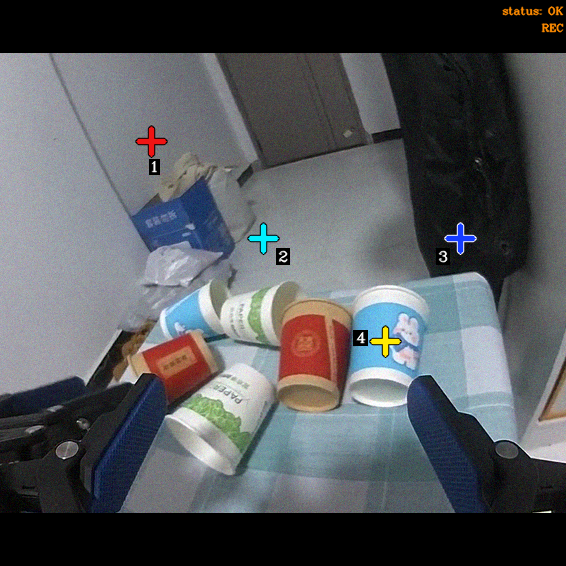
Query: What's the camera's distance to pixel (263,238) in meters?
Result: 1.57
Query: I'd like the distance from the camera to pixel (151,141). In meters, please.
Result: 1.51
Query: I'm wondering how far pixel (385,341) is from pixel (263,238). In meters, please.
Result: 1.36
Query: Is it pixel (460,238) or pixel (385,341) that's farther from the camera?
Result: pixel (460,238)
